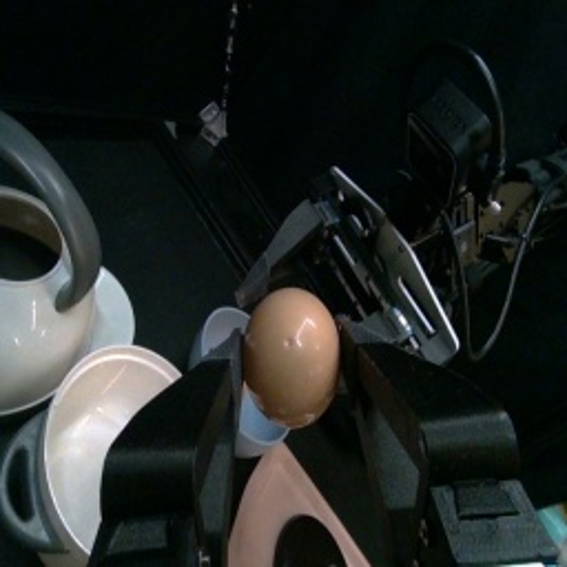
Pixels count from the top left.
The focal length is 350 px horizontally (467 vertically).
Query: Distance of point (187, 182) from the lens?
Result: 555 mm
Query: What's the z-distance of point (171, 153) from the camera?
Result: 557 mm
Query: For the log: distance between point (187, 182) and point (171, 153)?
Result: 44 mm
